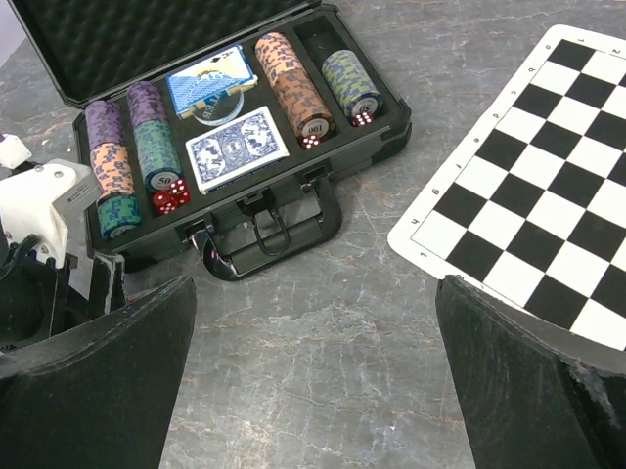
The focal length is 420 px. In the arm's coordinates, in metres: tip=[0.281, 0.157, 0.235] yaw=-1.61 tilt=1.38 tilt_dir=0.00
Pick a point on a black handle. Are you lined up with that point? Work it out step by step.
Black handle: at (234, 266)
Spot straight below the gripper: (371, 384)
Offset right in the picture ≈ -0.120 m
Offset up in the picture ≈ 0.105 m
Picture right, in the arm's axes = (cos(yaw), sin(yaw)) = (cos(-1.61), sin(-1.61)) = (-0.039, -0.999)
Picture up, in the arm's axes = (-sin(yaw), cos(yaw)) = (0.999, -0.039)
Move = offset right × picture right + offset up × picture up = -0.120 × (-0.039, -0.999) + 0.105 × (0.999, -0.039) = (0.110, 0.116) m
Target = tip + move = (0.281, 0.157) + (0.110, 0.116) = (0.391, 0.273) m
Distance to move = √(0.110² + 0.116²) = 0.160 m
Lined up (within 0.02 m)? 0.160 ≥ 0.02, so no
